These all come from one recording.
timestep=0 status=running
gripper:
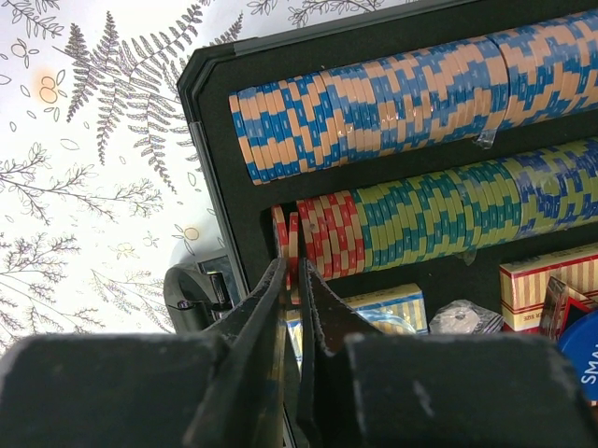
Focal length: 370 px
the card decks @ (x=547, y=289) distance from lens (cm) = 17.0
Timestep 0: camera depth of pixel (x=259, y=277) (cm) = 17.3
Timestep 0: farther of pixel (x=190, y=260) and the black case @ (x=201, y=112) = pixel (x=190, y=260)
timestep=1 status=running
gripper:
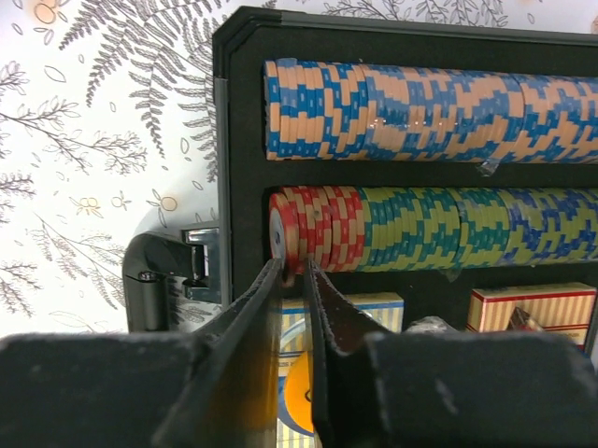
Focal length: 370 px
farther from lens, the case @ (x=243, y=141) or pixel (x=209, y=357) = case @ (x=243, y=141)
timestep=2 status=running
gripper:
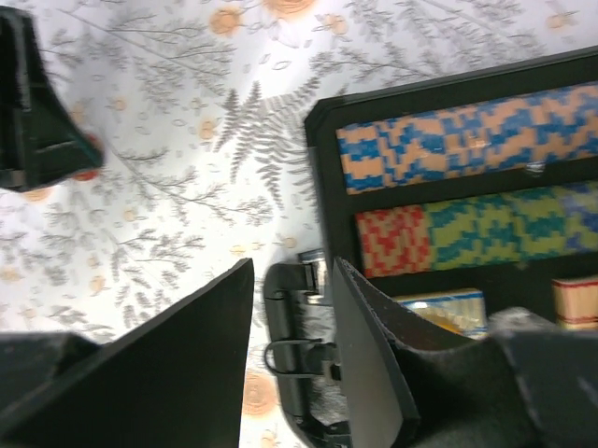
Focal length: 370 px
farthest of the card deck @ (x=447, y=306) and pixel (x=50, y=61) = pixel (x=50, y=61)
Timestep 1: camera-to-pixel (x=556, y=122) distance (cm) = 15.2
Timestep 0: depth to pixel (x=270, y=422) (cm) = 7.1
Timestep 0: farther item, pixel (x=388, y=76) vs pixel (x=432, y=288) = pixel (x=432, y=288)
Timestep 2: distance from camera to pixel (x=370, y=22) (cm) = 25.6
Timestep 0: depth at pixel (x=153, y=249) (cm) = 22.3
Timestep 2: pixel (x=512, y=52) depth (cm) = 24.2
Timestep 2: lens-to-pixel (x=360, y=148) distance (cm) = 19.8
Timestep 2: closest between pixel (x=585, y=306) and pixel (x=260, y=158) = pixel (x=585, y=306)
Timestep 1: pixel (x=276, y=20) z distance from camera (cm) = 14.2
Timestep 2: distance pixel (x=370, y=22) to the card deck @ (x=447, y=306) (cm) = 19.8
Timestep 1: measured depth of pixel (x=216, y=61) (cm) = 14.2
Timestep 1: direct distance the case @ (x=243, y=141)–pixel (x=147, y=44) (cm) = 8.4
